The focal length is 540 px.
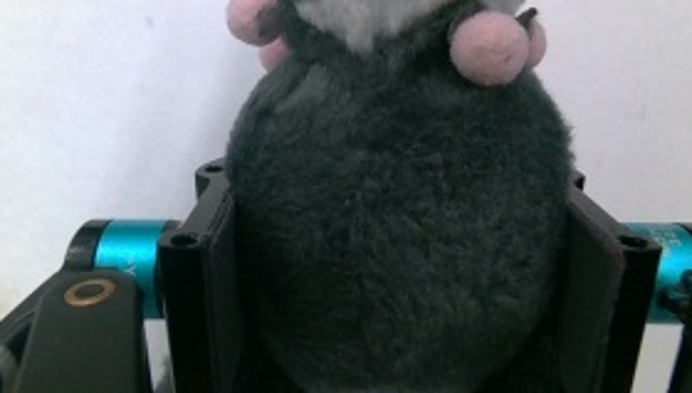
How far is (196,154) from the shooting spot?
0.170 meters

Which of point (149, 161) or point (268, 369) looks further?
point (149, 161)

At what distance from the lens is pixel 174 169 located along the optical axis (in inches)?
6.68

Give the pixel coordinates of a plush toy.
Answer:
(396, 231)

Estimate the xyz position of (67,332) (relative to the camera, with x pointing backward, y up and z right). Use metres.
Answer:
(-0.060, -0.015, -0.031)

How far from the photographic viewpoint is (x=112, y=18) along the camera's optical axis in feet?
0.582

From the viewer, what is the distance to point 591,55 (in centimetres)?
17.5

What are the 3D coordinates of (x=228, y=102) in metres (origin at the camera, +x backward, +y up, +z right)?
(-0.173, 0.031, -0.038)

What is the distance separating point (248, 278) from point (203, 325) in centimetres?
1.1

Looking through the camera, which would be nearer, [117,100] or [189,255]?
[189,255]

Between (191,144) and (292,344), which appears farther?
(191,144)

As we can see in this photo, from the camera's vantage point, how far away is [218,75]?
17.4 centimetres

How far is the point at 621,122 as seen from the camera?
0.172 metres

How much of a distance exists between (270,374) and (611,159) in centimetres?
13.4

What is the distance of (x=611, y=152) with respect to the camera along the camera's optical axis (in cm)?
17.0

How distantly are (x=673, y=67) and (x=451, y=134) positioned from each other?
0.473ft

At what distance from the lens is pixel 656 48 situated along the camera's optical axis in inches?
6.91

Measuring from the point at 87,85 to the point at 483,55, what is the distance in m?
0.149
